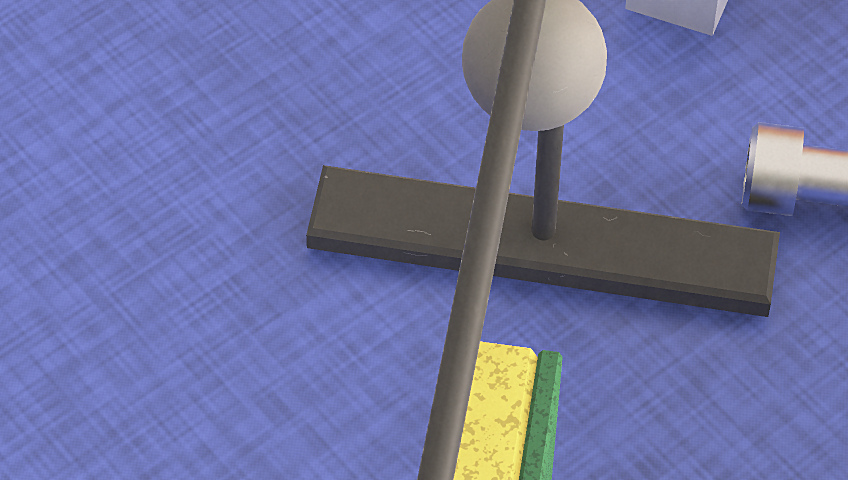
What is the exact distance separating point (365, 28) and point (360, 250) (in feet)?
0.333

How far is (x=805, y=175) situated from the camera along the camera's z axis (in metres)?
0.973

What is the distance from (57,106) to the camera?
1.015m

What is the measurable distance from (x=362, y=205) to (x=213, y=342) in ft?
0.231

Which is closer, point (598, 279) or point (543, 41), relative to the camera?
point (543, 41)

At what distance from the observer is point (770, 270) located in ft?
3.163

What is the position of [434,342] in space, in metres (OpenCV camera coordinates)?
(0.004, 0.035, 0.961)

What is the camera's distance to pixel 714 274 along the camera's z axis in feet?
3.158

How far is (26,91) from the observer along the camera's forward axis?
1019mm

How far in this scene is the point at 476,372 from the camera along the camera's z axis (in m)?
0.694

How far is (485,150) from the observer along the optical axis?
2.304 feet

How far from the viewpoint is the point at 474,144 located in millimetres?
1007

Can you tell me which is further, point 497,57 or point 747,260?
point 747,260

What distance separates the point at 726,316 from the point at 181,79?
0.215 meters

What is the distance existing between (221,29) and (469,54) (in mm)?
281

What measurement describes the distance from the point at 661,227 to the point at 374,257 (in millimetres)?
99

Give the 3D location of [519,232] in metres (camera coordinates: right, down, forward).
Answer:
(0.033, -0.003, 0.972)

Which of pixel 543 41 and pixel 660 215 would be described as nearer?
pixel 543 41

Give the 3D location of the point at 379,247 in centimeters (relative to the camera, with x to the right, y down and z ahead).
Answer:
(-1.5, 0.3, 97.1)

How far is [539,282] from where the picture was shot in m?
0.972
